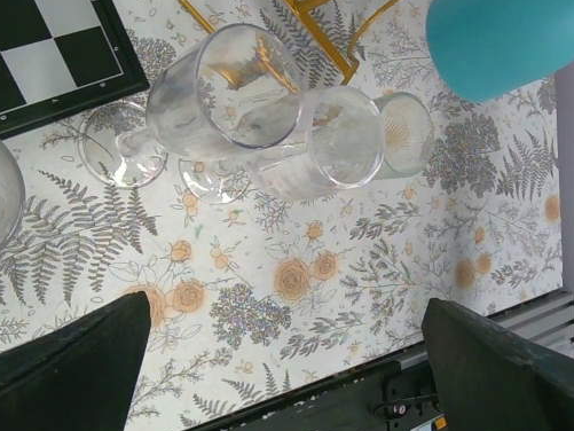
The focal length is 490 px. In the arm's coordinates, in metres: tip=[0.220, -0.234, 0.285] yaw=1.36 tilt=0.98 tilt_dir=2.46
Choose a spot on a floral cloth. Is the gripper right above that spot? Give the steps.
Floral cloth: pixel (290, 287)
Spot straight below the gripper: (89, 262)
Error right in the picture ≈ 0.184 m
Error up in the picture ≈ -0.030 m
Picture right, in the arm's axes = (cos(yaw), sin(yaw)) = (cos(1.36), sin(1.36)) = (0.209, 0.978)
Picture up, in the arm's axes = (-sin(yaw), cos(yaw)) = (-0.978, 0.209)
Move = error right × picture right + error up × picture up = 0.184 × (0.209, 0.978) + (-0.030) × (-0.978, 0.209) = (0.068, 0.174) m
Target = tip + move = (0.220, -0.234) + (0.068, 0.174) = (0.288, -0.060) m
Length of the move = √(0.068² + 0.174²) = 0.187 m
Lined up (within 0.02 m)? 0.187 ≥ 0.02, so no
